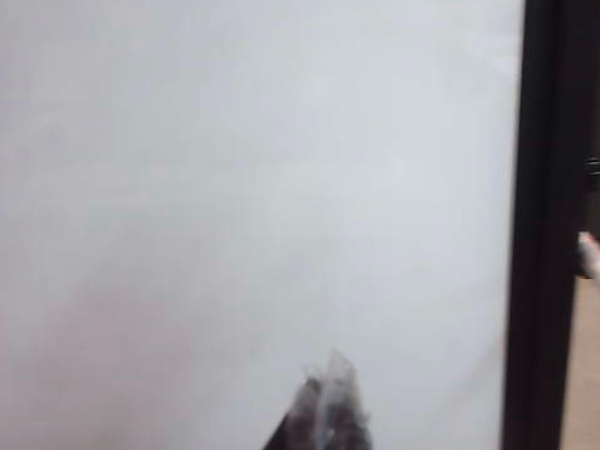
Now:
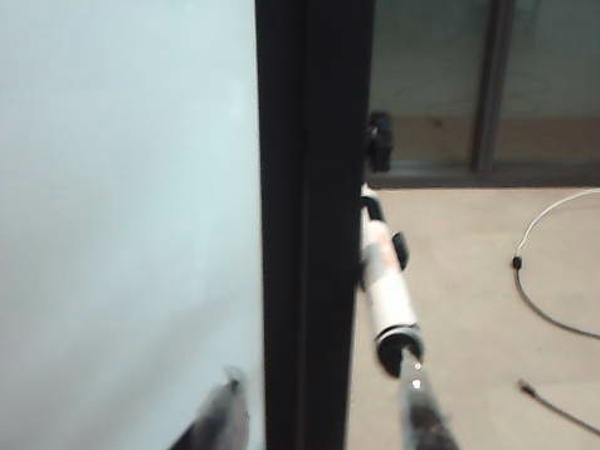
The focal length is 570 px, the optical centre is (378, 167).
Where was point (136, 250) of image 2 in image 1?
[432, 248]
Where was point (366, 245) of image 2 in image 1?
[581, 242]
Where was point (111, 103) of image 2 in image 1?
[429, 155]
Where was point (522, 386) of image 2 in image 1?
out of view
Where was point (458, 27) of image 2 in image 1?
hidden
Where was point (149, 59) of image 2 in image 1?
[453, 128]
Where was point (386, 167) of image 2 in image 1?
[594, 188]
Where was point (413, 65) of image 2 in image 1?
hidden
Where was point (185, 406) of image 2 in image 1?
[451, 363]
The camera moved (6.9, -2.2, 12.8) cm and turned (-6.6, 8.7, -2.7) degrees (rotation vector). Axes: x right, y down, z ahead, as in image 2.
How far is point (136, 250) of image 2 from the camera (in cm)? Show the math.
Same point in image 1: (432, 248)
Lens distortion: small
Without the rotation = (432, 248) rotated by (6.6, -8.7, 2.7) degrees = (343, 182)
Parallax in x = 343 - 136 = 207 px
Pixels from centre = 343 - 378 = -35 px
Depth = (focal length × move right - pixels from centre × move ahead) / parallax = (570 × 6.9 - (-35) × 12.8) / 207 = (3933 - (-448)) / 207 = 4381 / 207 = 21.2 cm
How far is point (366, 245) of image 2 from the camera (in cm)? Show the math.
Same point in image 1: (581, 242)
Lens distortion: small
Without the rotation = (581, 242) rotated by (6.6, -8.7, 2.7) degrees = (484, 181)
Parallax in x = 484 - 366 = 118 px
Pixels from centre = 484 - 378 = 106 px
Depth = (focal length × move right - pixels from centre × move ahead) / parallax = (570 × 6.9 - 106 × 12.8) / 118 = (3933 - 1356.8) / 118 = 2576.2 / 118 = 21.8 cm
